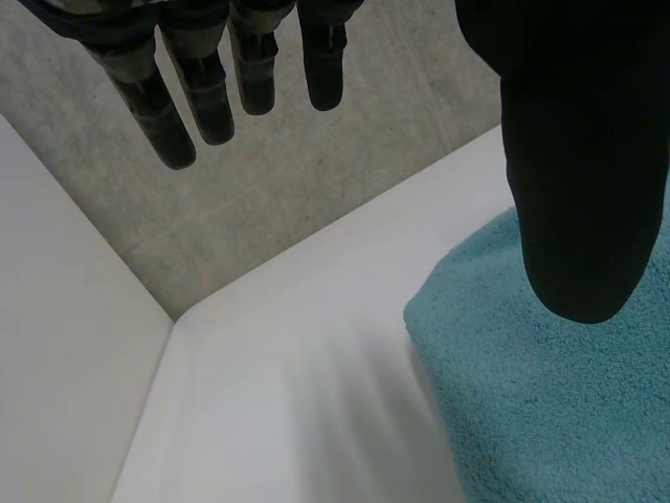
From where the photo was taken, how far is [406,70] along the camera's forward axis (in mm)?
654

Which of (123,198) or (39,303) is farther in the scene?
(123,198)

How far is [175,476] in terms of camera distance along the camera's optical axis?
0.35 metres

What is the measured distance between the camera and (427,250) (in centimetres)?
47.4

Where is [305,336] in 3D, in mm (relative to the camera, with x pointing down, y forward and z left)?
(88, 443, 33)

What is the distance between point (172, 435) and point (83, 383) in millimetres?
112

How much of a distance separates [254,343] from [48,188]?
1.229 ft

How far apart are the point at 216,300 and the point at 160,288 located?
10.6 cm

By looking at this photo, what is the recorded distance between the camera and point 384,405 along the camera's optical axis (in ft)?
0.99

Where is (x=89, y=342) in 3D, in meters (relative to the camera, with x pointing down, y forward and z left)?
(0.101, 0.472, 0.285)

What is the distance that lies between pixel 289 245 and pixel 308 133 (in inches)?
7.45

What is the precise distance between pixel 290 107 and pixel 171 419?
0.47 m

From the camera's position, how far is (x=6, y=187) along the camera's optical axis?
0.49 meters

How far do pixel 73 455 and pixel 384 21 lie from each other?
0.67 metres

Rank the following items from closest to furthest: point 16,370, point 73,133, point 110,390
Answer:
point 16,370 → point 110,390 → point 73,133

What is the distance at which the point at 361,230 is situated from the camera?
615mm

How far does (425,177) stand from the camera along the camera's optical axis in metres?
0.67

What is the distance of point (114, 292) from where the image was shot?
578mm

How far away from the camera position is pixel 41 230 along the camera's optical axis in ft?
1.66

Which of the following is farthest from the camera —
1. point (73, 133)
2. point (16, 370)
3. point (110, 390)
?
point (73, 133)

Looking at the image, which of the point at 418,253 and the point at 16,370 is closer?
the point at 16,370

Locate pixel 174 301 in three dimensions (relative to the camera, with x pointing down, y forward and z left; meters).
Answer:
(0.080, 0.706, 0.278)
